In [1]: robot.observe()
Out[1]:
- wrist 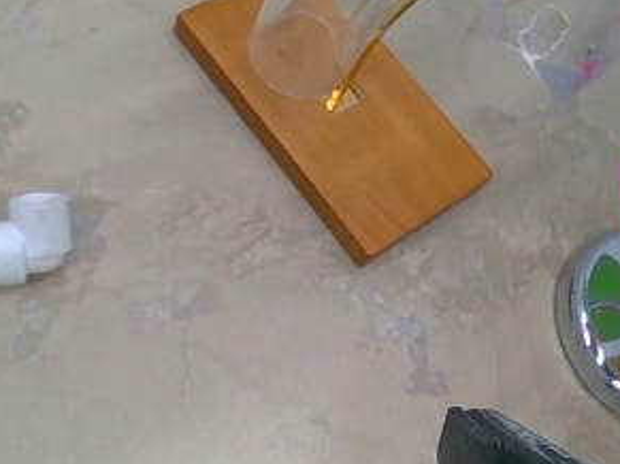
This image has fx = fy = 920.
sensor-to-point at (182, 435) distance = 51.8 cm
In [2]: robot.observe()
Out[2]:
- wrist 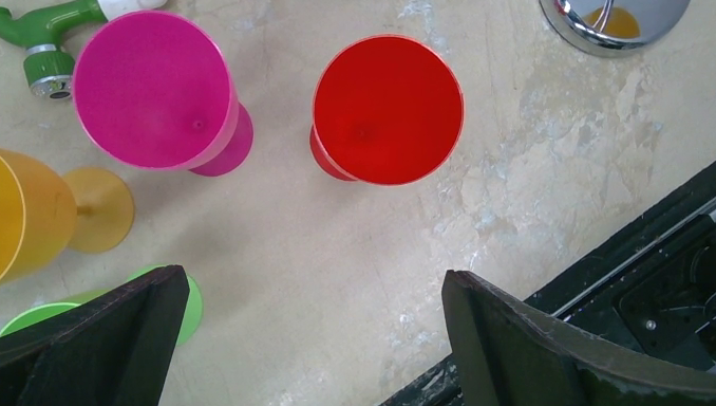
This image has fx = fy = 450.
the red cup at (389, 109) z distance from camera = 32.5 cm
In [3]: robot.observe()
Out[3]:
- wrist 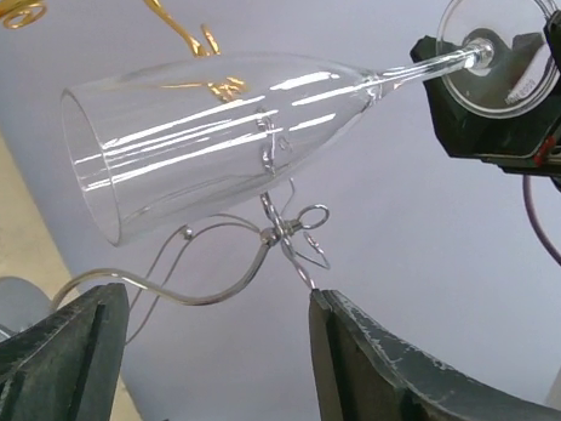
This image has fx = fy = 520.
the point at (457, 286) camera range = 73.3 cm
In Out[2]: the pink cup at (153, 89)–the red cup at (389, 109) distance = 16.1 cm
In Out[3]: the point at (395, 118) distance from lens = 70.9 cm
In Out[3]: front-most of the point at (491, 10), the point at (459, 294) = the point at (491, 10)
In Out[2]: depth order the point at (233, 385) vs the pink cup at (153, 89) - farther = the point at (233, 385)
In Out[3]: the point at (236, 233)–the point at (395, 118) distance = 27.1 cm
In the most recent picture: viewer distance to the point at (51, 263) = 68.8 cm
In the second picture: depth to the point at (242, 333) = 40.4 cm
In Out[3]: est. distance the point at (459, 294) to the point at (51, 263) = 56.2 cm
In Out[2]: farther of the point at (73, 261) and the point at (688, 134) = the point at (688, 134)
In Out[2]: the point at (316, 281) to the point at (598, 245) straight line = 27.4 cm
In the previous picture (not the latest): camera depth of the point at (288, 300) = 40.9 cm
